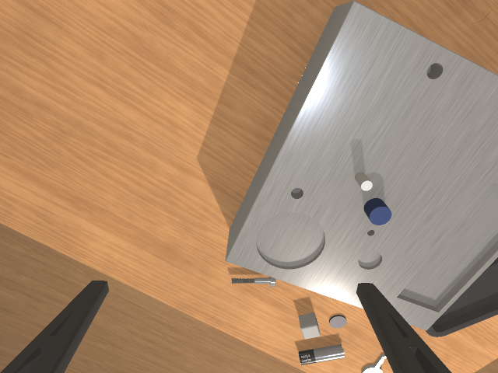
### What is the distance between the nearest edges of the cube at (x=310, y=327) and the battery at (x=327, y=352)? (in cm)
3.5

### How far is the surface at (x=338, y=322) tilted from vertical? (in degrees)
90

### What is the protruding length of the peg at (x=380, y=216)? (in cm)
1.2

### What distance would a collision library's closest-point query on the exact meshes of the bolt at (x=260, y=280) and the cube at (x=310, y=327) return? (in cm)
5.5

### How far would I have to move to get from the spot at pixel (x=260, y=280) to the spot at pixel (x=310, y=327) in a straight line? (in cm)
7.6

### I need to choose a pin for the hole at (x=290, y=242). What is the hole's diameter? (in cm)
5.4

